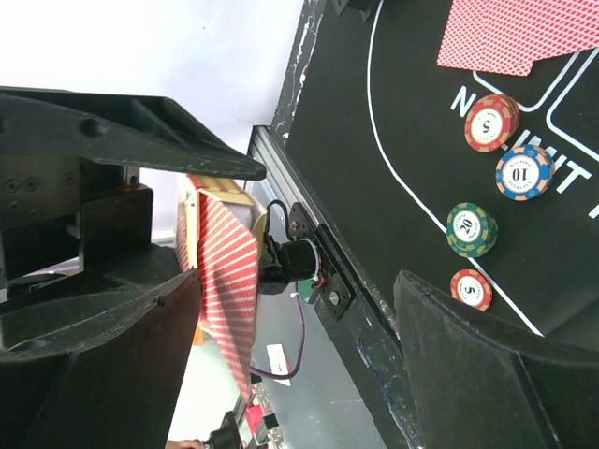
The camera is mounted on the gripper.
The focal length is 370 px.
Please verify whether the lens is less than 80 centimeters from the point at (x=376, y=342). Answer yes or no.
Yes
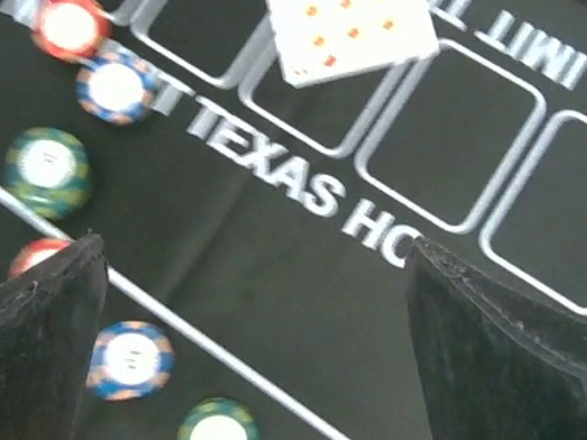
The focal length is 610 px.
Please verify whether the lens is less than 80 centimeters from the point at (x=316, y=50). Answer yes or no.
Yes
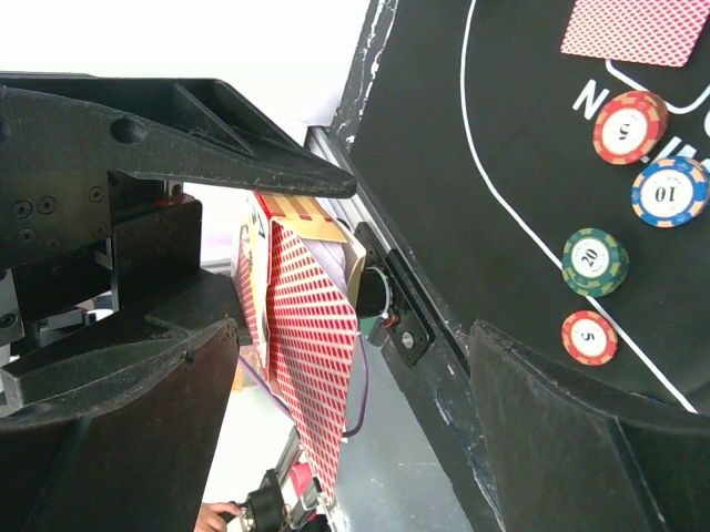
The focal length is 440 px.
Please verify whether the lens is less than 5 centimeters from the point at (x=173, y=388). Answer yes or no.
No
